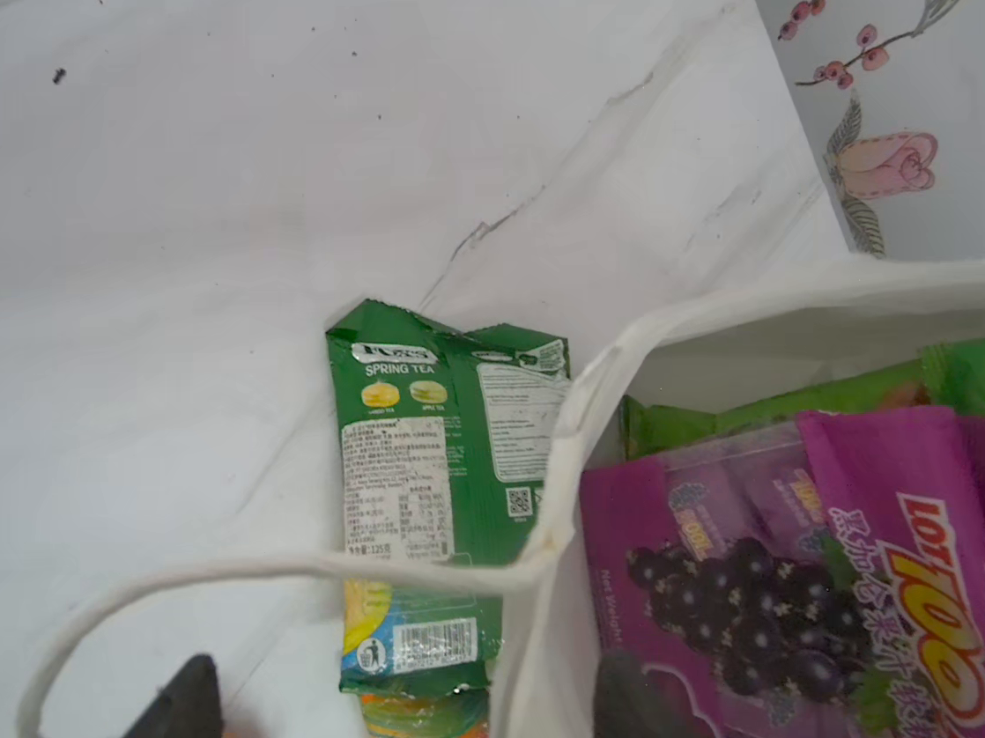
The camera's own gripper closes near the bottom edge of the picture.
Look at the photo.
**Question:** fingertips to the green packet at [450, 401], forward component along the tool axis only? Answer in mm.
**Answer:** 185 mm

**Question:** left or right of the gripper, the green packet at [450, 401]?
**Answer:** right

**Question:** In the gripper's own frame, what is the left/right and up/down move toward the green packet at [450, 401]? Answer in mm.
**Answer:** right by 22 mm; down by 60 mm

